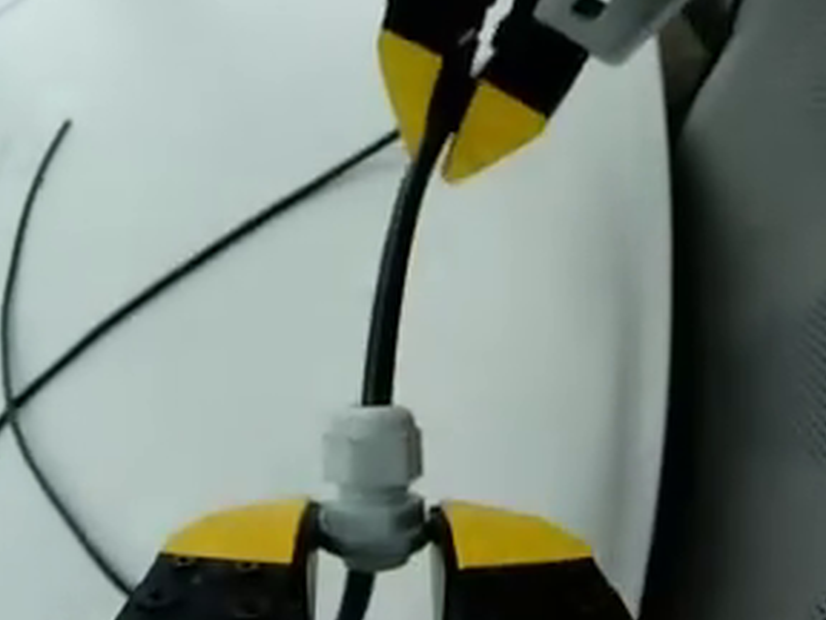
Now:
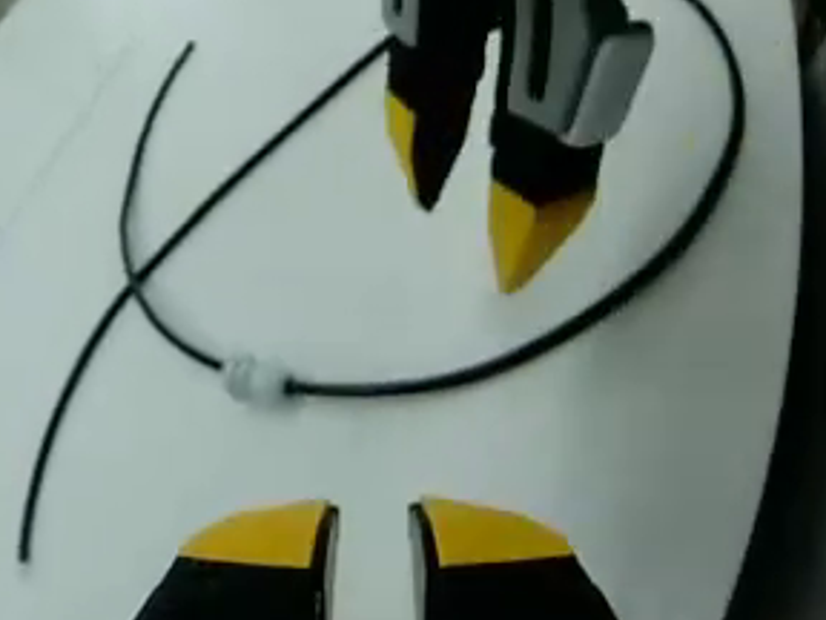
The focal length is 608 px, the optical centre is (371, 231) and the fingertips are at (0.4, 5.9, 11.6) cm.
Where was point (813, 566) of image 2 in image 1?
[719, 590]
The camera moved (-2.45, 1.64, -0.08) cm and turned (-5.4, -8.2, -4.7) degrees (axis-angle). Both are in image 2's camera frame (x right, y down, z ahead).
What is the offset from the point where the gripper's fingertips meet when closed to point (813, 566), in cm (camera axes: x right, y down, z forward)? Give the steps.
Match in image 1: (719, 590)
Lens distortion: too large to triangulate
Estimated depth: about 14.6 cm
Right of the camera: about 15.5 cm
Down from the camera: about 11.8 cm
From the fingertips = (right, down, depth) - fingertips = (15.5, 11.8, 14.6) - (0.4, 5.9, 11.6) = (15.1, 5.9, 3.0) cm
Between the fingers? no
